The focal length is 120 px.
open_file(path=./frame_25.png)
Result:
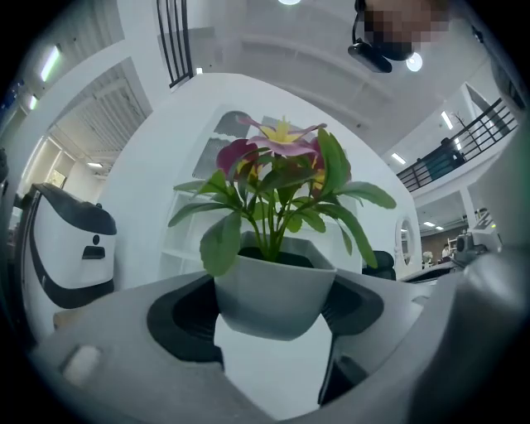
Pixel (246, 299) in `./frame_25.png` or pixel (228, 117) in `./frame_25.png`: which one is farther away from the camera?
Probably pixel (228, 117) in `./frame_25.png`.
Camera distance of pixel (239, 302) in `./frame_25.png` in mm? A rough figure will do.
It's roughly 62 mm from the lens.
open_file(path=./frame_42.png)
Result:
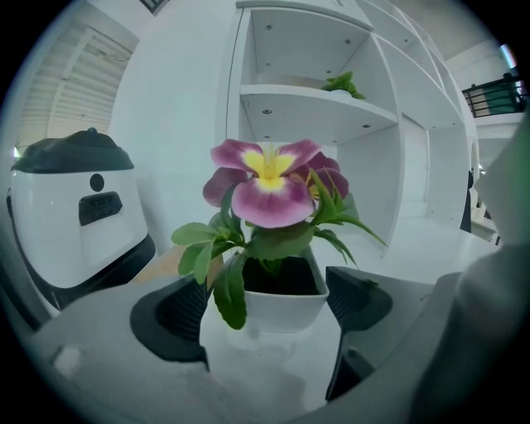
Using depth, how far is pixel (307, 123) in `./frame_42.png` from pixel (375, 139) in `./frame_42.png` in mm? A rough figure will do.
Best guess: 155 mm.
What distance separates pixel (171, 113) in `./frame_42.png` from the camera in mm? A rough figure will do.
It's about 391 mm away.
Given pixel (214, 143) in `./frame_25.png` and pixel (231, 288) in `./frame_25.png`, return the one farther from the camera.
It's pixel (214, 143) in `./frame_25.png`.
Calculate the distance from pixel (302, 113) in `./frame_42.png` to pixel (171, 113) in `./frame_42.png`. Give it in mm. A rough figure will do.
597 mm
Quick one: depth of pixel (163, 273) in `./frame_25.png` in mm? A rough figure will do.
374 mm from the camera.
